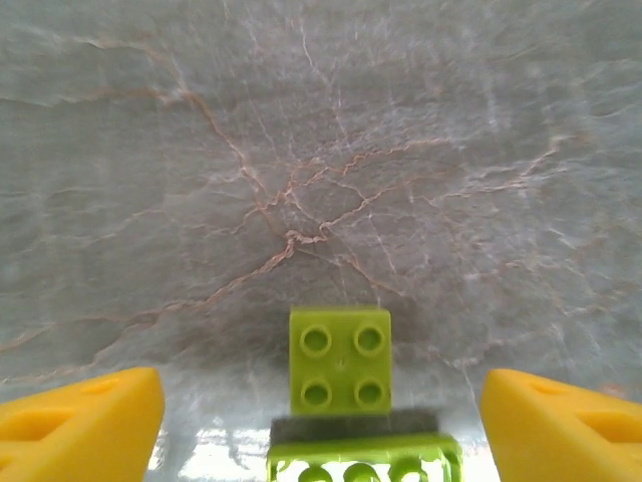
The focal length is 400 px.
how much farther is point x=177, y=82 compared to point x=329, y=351 20 millimeters
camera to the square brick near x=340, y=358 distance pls 121 millimeters
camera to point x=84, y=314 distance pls 136 millimeters
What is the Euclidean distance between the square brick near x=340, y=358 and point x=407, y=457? 45 millimeters
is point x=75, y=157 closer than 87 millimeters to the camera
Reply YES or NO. NO
